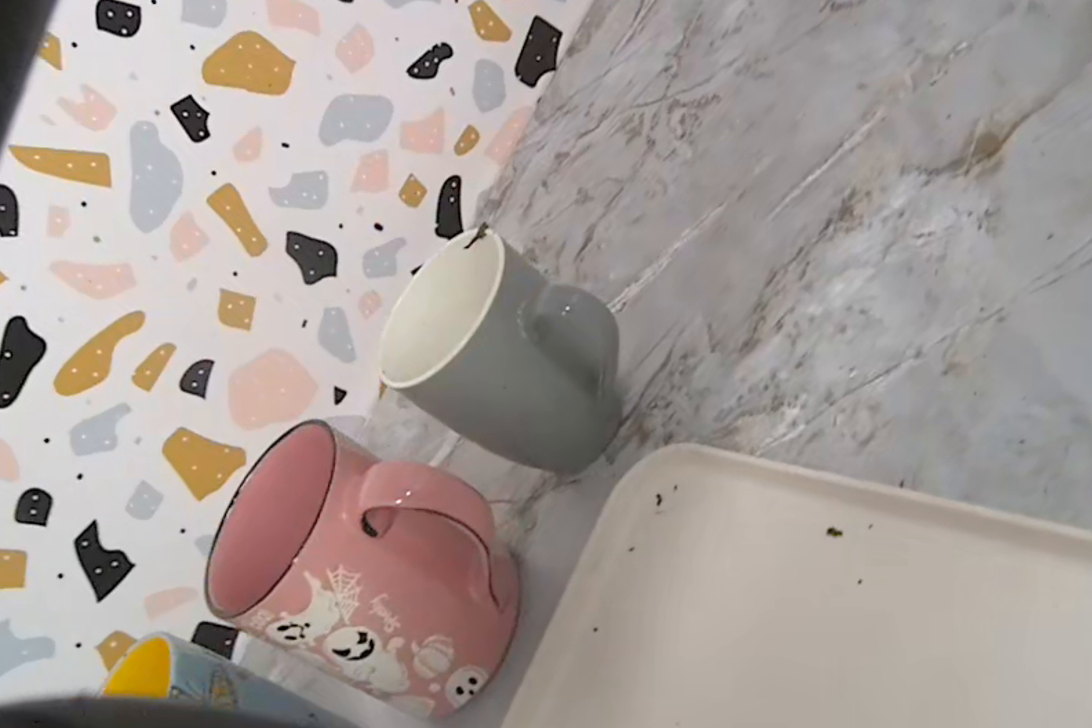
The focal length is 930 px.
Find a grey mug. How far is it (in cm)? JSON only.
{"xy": [498, 345], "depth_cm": 39.0}
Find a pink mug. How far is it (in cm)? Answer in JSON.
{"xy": [360, 570], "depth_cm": 37.2}
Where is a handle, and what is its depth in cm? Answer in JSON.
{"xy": [579, 334], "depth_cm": 41.2}
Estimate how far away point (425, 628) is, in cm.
39.1
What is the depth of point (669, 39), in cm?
61.1
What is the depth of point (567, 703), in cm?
37.6
